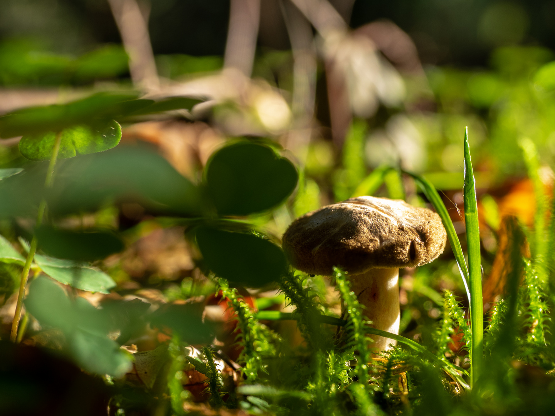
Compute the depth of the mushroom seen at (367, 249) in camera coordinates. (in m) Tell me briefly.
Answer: The mushroom seen at (367, 249) sits 0.121 meters from the camera.
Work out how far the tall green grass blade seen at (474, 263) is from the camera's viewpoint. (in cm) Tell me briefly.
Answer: The tall green grass blade seen at (474, 263) is at a depth of 11.8 centimeters.
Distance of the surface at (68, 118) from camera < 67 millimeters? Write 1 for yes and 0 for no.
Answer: 0
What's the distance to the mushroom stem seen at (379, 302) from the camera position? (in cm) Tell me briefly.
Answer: The depth of the mushroom stem seen at (379, 302) is 14.0 centimeters.
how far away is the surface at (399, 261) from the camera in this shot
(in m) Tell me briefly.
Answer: The estimated depth of the surface at (399, 261) from the camera is 0.123 meters.
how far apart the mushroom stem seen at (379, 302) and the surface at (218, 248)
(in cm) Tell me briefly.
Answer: Straight-line distance, the mushroom stem seen at (379, 302) to the surface at (218, 248): 5.3 centimeters.
